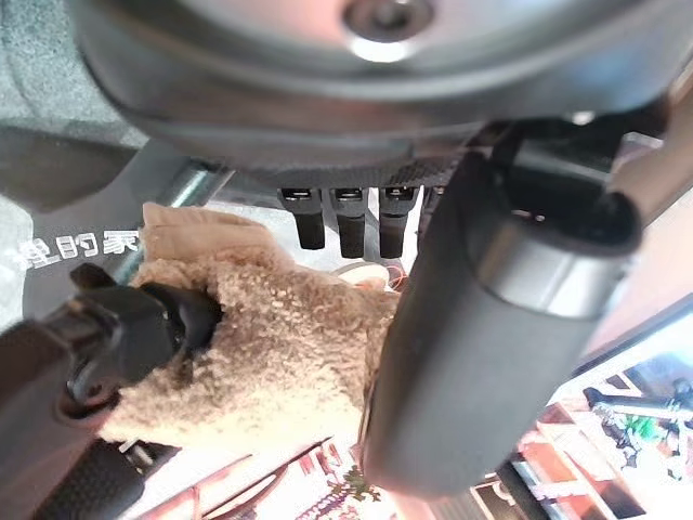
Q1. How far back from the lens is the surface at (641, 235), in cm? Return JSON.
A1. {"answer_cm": 5.4}

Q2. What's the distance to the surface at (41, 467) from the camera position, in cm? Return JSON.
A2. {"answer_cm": 8.5}

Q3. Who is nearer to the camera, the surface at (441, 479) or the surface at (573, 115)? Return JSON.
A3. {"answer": "surface at (573, 115)"}

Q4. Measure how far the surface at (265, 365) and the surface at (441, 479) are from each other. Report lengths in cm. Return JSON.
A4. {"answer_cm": 6.2}

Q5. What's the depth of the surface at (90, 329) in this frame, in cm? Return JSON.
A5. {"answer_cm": 9.2}

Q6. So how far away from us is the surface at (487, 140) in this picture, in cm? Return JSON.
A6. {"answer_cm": 5.8}

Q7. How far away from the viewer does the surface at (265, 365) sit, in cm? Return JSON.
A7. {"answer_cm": 10.8}

